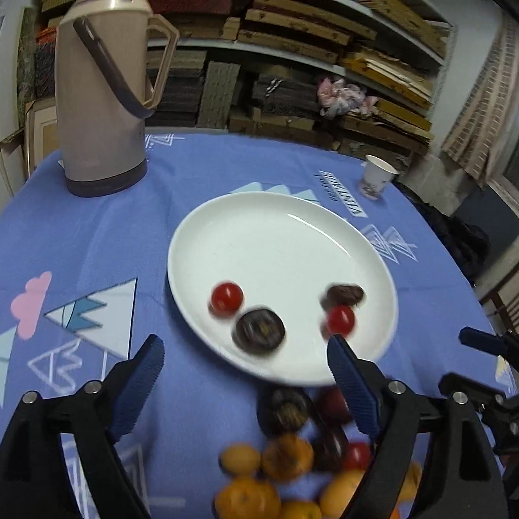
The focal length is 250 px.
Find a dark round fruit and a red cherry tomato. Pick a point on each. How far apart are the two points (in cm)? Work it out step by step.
Dark round fruit: at (260, 329), depth ≈ 19.8 cm
Red cherry tomato: at (227, 298), depth ≈ 21.2 cm
Offset across the image ≈ 3.7 cm
Depth offset = 21.2 - 19.8 = 1.4 cm
Total distance = √(offset across the image² + depth offset²) = √(3.7² + 1.4²) = 4.0 cm
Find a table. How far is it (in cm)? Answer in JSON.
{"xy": [46, 224], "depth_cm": 27.0}
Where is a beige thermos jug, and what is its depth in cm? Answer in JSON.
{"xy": [103, 100], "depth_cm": 22.8}
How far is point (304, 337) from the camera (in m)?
0.229
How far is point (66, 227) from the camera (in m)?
0.275
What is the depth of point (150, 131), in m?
1.107
